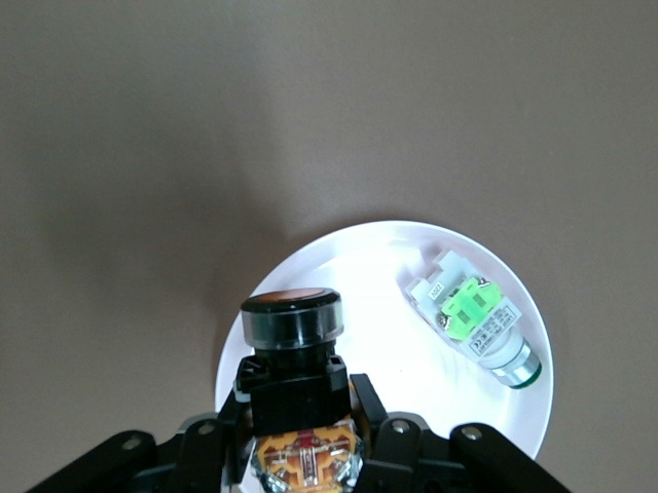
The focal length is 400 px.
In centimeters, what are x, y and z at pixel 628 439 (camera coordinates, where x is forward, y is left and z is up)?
(25.5, -19.2, -12.3)

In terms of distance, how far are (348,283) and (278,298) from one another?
0.089m

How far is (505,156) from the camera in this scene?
23.3 cm

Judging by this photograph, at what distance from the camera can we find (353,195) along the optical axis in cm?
22.1

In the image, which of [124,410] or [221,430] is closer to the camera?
[221,430]

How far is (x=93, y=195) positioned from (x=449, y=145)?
0.638ft

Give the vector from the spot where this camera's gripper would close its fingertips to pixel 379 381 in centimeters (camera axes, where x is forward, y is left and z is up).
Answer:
(6.3, -3.8, -1.6)

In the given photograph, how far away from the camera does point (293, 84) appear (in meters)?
0.214

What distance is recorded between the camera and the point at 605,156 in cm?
24.2

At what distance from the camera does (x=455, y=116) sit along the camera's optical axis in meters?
0.227

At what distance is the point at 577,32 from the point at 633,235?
5.09 inches

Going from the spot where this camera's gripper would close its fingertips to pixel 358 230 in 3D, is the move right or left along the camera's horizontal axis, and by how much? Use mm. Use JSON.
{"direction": "right", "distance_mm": 25}

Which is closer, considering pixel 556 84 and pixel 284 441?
pixel 284 441

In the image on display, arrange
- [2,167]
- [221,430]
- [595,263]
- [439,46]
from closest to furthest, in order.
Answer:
1. [221,430]
2. [2,167]
3. [439,46]
4. [595,263]

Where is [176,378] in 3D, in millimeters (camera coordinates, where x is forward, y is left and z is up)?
(212, 83, -70)

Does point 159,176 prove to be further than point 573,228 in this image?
No

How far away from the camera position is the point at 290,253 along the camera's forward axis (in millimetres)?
218

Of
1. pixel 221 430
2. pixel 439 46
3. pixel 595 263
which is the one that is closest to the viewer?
pixel 221 430

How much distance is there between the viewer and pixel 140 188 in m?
0.205

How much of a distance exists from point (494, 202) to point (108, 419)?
0.804ft

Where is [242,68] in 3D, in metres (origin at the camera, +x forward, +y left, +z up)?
(0.209, 0.047, 0.095)

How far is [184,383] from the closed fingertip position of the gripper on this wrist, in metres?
0.085

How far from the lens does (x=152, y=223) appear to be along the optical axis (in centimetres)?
20.7

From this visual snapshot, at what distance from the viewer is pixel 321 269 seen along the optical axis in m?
0.215

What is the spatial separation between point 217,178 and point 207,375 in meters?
0.106

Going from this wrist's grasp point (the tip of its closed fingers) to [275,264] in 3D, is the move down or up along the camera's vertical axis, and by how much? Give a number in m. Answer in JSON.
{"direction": "up", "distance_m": 0.051}

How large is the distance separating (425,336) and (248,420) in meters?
0.125
